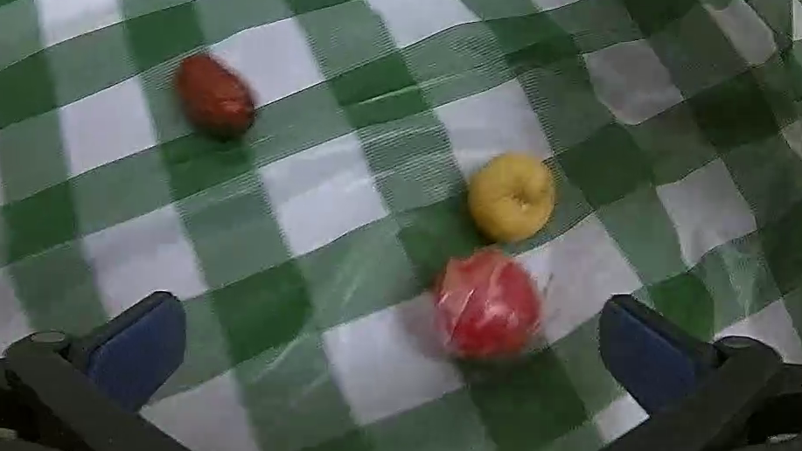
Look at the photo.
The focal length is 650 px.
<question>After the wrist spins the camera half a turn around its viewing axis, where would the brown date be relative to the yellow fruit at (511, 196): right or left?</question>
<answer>Right.</answer>
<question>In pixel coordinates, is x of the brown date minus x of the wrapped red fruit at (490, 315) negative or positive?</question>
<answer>Negative.</answer>
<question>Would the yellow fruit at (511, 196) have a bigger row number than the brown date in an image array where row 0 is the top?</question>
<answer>Yes.</answer>
